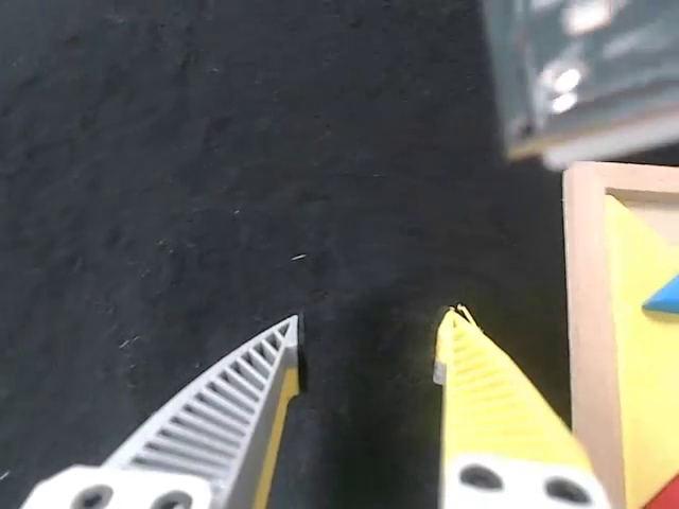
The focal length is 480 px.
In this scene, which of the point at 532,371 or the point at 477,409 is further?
the point at 532,371

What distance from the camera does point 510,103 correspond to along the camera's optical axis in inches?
7.07

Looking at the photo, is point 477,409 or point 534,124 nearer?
point 477,409

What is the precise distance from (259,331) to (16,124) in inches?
5.06

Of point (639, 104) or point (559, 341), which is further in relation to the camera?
point (639, 104)

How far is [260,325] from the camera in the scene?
155 millimetres

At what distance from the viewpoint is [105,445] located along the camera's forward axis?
14.5 centimetres

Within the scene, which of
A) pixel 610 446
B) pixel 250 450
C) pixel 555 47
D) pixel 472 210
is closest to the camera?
pixel 250 450

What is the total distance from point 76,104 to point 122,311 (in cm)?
8.8

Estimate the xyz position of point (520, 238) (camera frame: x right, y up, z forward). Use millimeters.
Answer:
(64, 3, 161)

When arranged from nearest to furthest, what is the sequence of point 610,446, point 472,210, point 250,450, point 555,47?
point 250,450
point 610,446
point 472,210
point 555,47

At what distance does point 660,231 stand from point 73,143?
20.9cm

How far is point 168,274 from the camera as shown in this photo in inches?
6.41

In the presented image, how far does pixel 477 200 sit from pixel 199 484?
129mm

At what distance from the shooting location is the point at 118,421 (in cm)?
14.7

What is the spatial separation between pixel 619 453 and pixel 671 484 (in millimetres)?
15

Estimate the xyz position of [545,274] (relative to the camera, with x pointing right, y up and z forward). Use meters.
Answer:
(0.070, -0.008, 0.156)

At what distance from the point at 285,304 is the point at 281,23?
0.385ft

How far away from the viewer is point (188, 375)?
15.1cm

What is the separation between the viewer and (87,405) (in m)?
0.149

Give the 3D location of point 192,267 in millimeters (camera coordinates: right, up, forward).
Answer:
(-46, -6, 163)

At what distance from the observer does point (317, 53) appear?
0.192 meters

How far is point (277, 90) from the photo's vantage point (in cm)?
18.7
